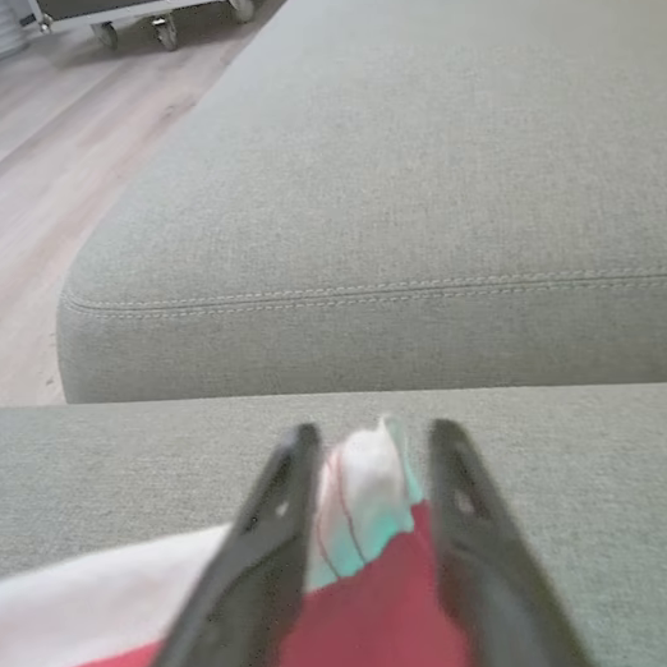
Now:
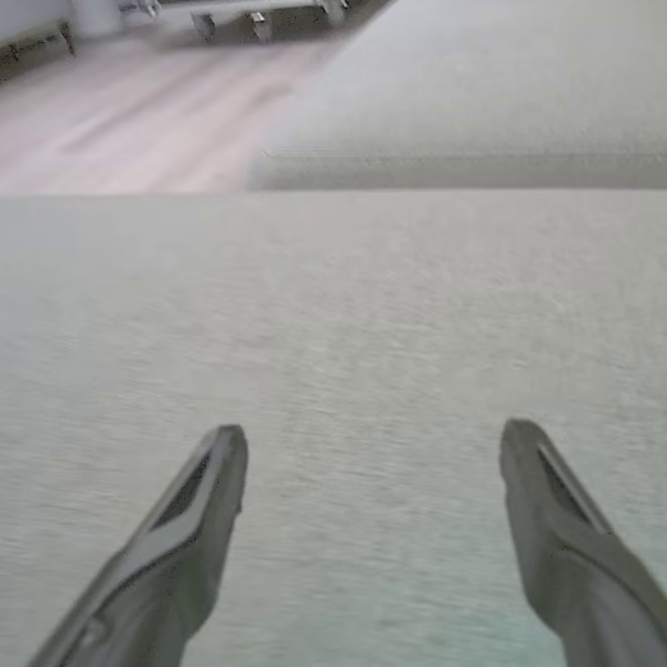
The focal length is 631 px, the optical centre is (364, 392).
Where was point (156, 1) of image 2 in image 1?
[48, 17]
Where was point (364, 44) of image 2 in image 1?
[212, 104]
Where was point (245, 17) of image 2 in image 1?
[147, 21]
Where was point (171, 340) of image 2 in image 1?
out of view
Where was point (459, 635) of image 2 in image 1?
out of view
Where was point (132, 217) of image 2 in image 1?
out of view
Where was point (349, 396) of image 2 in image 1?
out of view
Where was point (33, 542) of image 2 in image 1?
out of view
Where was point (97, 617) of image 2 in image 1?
on the gripper
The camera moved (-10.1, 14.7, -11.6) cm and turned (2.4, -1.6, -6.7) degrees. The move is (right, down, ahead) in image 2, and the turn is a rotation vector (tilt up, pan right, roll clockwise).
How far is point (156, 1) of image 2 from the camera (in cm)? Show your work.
Same point in image 1: (48, 17)
Lens distortion: too large to triangulate
Depth by eye ≈ 244.3 cm
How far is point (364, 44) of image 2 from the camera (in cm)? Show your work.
Same point in image 1: (212, 104)
Lens distortion: small
With the camera's turn undone = (212, 104) rotated by (-2.4, 1.6, 6.7) degrees = (265, 123)
Shift in x = 265 − 364 = -99 px
Pixels from centre = 265 − 364 = -99 px
Depth = (focal length × move right − pixels from centre × move ahead) / shift = (631 × (-10.1) − (-99) × (-11.6)) / (-99) = (-6373.1 − 1148.4) / (-99) = -7521.5 / (-99) = 76.0 cm
